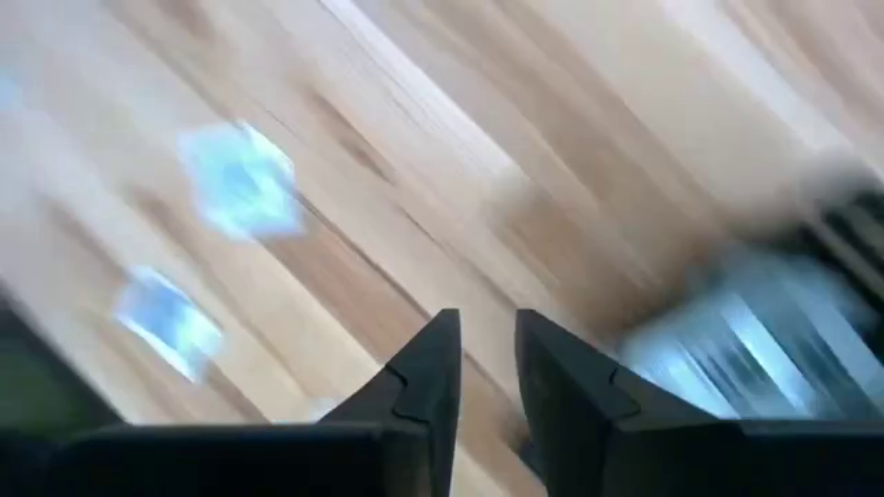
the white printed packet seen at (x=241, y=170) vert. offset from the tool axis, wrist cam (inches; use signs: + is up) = 0.4
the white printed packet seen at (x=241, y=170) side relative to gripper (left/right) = left
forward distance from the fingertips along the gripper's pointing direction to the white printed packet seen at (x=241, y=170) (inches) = 6.1
